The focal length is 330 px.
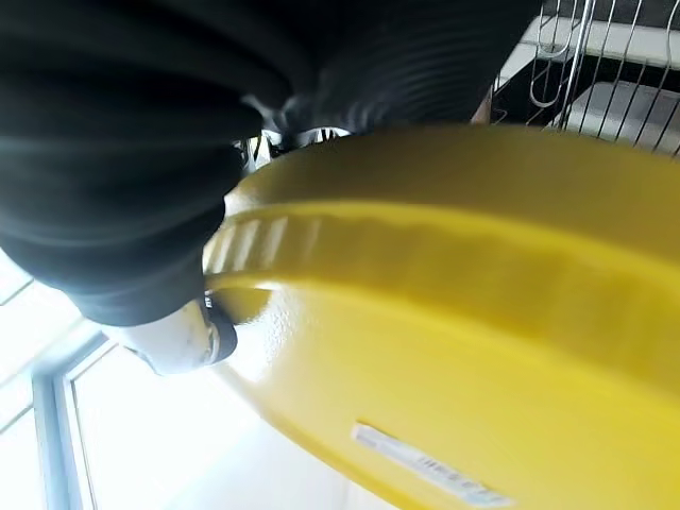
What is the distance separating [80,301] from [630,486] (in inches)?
8.34

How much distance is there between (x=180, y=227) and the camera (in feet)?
0.211

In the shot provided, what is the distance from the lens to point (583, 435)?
0.427 feet

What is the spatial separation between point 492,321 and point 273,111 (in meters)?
0.055

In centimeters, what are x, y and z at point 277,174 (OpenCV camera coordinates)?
(-1.2, -2.5, 8.3)

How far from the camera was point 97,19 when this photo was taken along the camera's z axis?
38 mm

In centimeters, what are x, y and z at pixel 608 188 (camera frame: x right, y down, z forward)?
(4.4, -1.3, 5.2)

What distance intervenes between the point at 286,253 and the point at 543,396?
4.46 inches

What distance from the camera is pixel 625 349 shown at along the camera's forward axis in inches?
1.86

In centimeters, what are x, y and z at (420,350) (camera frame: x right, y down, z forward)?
(3.9, 3.1, 13.8)

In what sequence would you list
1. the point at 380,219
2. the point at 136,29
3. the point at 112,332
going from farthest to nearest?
the point at 112,332, the point at 380,219, the point at 136,29

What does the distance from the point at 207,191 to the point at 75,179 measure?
0.065 feet

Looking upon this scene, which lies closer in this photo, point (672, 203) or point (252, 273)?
point (672, 203)

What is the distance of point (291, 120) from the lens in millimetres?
85

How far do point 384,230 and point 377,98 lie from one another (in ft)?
0.110

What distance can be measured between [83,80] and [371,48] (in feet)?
0.158

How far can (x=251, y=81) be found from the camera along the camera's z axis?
0.181 ft

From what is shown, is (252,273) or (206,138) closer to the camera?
(206,138)

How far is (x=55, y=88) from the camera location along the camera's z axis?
0.138 ft

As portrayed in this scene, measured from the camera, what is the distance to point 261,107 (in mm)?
62

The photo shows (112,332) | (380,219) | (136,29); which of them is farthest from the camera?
(112,332)

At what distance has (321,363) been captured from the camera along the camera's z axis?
0.166 metres

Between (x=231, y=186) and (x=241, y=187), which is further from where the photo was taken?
(x=241, y=187)
